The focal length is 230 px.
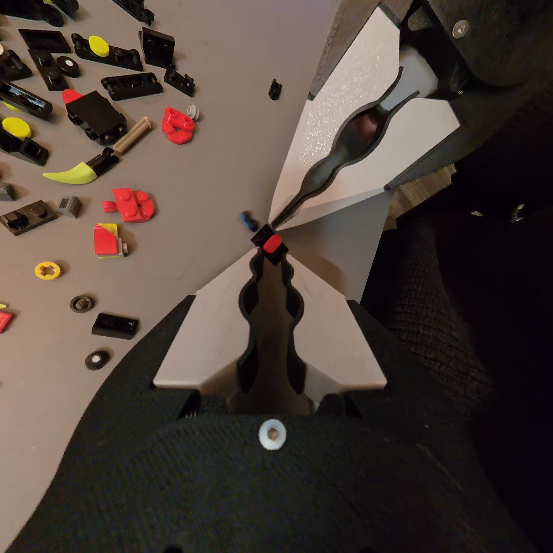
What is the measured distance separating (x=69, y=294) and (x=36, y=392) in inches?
1.56

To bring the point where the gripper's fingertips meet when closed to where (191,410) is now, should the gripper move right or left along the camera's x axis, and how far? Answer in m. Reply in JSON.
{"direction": "left", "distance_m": 0.022}

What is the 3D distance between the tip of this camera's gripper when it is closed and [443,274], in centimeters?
14.7

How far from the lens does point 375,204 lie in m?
0.231

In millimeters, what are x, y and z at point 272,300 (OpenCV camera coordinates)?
(-3, 16, 155)

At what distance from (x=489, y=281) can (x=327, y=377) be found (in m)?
0.178

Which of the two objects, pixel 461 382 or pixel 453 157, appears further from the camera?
pixel 461 382

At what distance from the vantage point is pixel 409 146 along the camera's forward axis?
0.114 meters

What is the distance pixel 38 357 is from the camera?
0.094 meters

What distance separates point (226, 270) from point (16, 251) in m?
0.084

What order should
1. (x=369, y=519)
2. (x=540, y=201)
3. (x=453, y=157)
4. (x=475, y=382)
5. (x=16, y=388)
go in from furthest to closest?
1. (x=540, y=201)
2. (x=475, y=382)
3. (x=453, y=157)
4. (x=16, y=388)
5. (x=369, y=519)

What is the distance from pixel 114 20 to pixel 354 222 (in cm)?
20.1

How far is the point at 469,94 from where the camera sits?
0.104 metres

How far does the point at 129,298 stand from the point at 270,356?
0.285 ft

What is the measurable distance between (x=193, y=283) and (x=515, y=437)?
0.637 ft

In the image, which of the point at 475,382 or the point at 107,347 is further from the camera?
the point at 475,382

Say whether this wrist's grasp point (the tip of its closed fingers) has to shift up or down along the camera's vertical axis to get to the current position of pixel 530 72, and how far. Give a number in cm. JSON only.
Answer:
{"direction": "up", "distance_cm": 7.1}

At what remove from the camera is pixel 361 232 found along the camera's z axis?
215 millimetres

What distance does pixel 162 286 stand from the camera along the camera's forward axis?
0.122m

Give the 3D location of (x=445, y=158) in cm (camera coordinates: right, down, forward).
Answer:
(8.4, -5.9, 11.5)

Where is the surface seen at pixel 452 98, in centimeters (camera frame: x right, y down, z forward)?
(8.1, -8.2, 10.7)

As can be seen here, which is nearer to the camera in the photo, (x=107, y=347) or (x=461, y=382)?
(x=107, y=347)

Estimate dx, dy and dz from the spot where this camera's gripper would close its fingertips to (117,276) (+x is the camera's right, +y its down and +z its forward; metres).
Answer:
(-0.077, 0.014, -0.041)

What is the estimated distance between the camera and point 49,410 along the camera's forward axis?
0.308 ft

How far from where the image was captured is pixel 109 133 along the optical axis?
0.112 m

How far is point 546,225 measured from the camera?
0.171 m

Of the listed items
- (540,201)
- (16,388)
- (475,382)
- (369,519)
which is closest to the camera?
(369,519)
